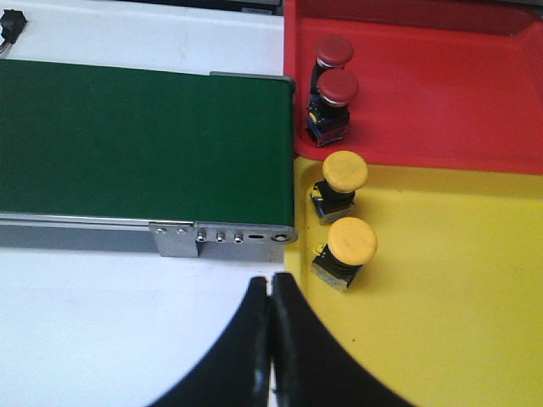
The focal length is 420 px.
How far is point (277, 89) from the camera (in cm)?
38.5
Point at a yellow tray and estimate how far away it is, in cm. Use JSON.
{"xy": [439, 315], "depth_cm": 36.3}
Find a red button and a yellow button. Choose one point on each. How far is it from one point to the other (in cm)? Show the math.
Red button: at (333, 48), depth ≈ 40.3 cm
Yellow button: at (351, 237), depth ≈ 31.1 cm
Difference in the image plane ≈ 17.2 cm
Depth difference = 40.3 - 31.1 = 9.2 cm
Distance = sqrt(difference in the image plane^2 + depth difference^2) = sqrt(17.2^2 + 9.2^2) = 19.5 cm
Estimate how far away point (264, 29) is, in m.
0.522
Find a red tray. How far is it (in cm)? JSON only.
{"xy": [447, 71], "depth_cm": 50.4}
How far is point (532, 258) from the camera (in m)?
0.396
